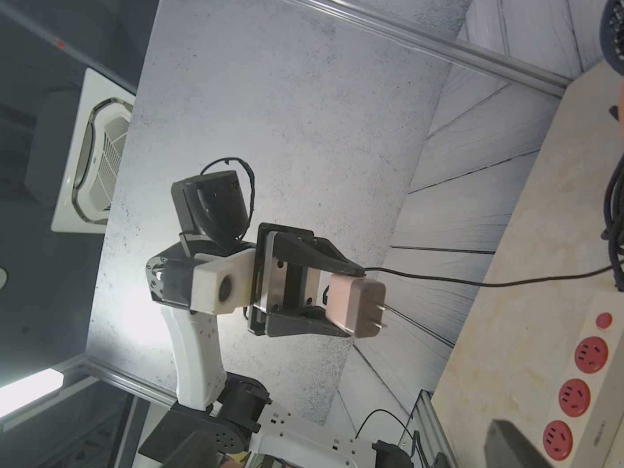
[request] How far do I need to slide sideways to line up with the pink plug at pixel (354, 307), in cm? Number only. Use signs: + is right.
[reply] 1.0
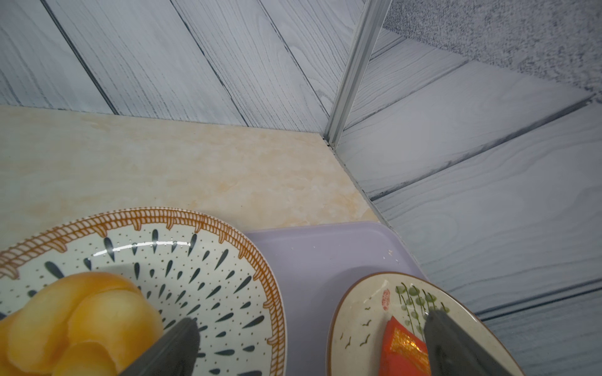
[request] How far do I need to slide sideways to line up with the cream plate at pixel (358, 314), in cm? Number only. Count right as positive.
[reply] 5.0
